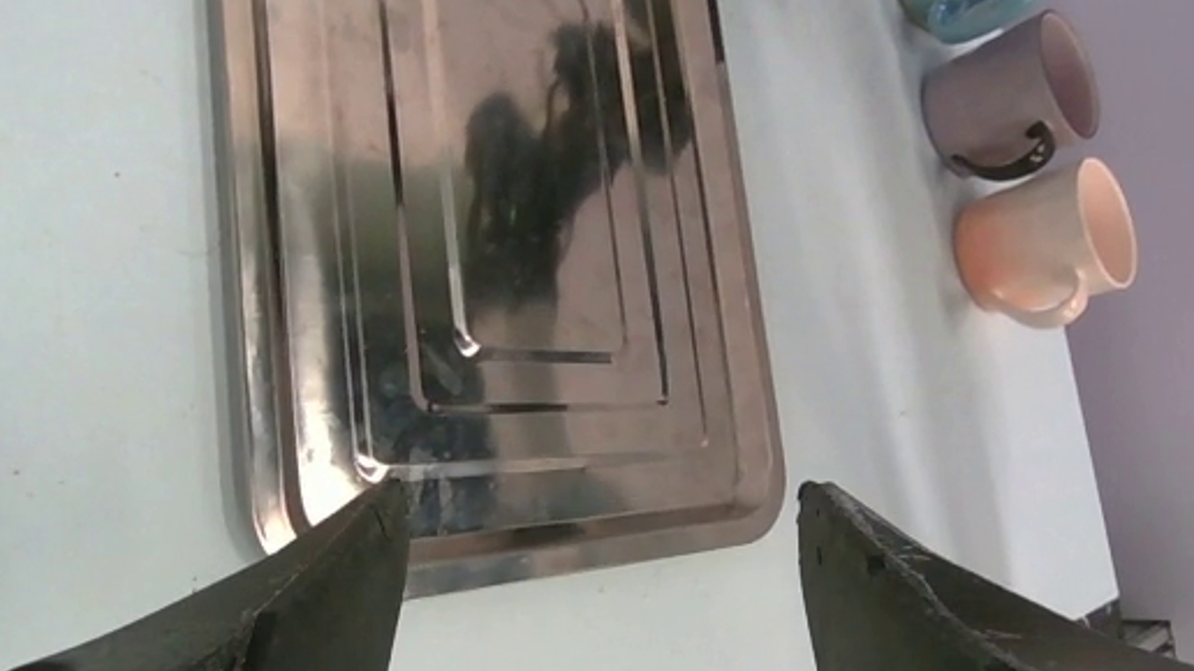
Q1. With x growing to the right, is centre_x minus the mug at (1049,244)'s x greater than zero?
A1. no

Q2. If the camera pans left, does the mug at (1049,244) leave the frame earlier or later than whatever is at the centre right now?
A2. earlier

